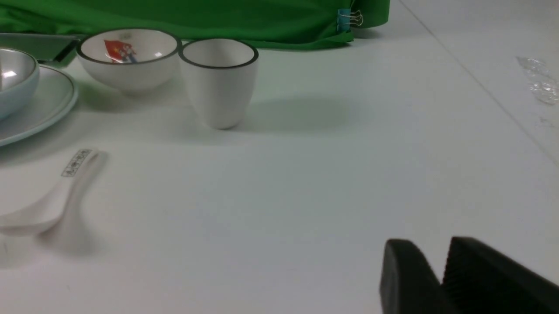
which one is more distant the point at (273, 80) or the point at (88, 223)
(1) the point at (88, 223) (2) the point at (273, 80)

2

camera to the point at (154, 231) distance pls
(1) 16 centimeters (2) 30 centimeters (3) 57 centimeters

2

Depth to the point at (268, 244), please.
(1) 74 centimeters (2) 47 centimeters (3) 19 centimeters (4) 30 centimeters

4

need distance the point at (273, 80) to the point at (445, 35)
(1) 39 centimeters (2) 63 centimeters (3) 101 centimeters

1

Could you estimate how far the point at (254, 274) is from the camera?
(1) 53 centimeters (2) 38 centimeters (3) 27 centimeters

3

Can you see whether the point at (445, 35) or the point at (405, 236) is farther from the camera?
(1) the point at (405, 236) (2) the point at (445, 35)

2

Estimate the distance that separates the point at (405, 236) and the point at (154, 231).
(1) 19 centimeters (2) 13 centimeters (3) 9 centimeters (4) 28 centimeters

1

